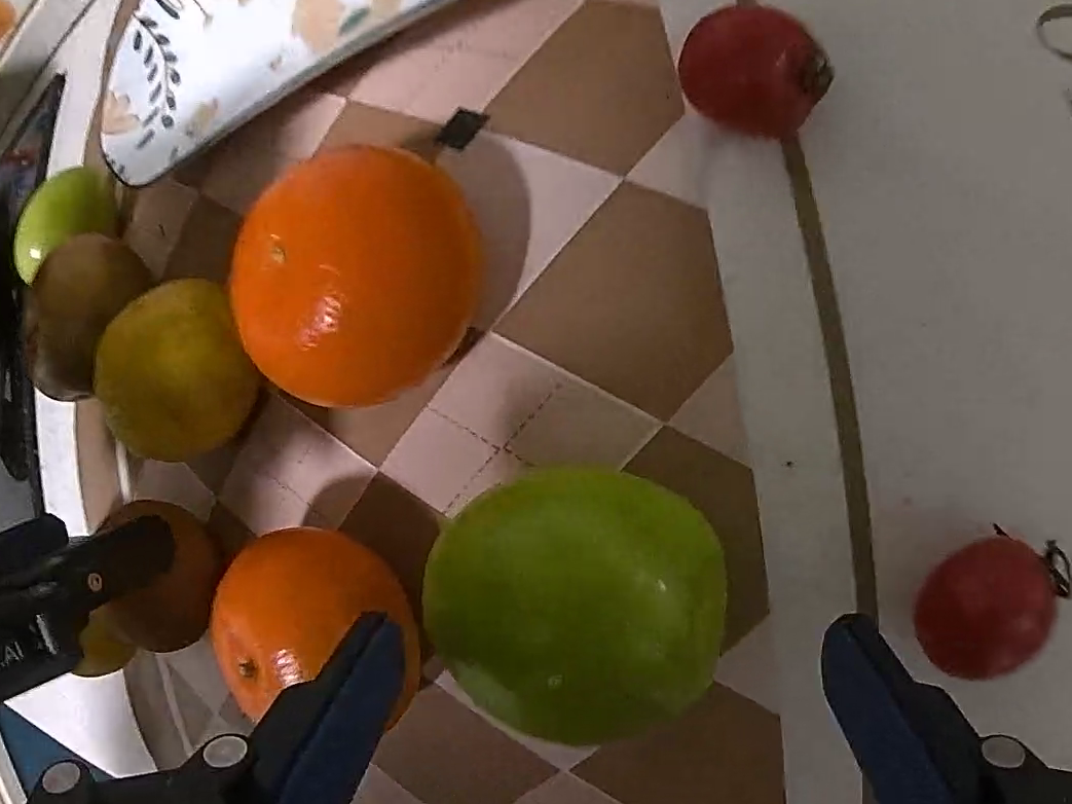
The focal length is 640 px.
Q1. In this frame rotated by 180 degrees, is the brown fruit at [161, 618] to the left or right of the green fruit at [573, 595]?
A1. right

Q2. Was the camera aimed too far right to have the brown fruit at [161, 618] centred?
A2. yes

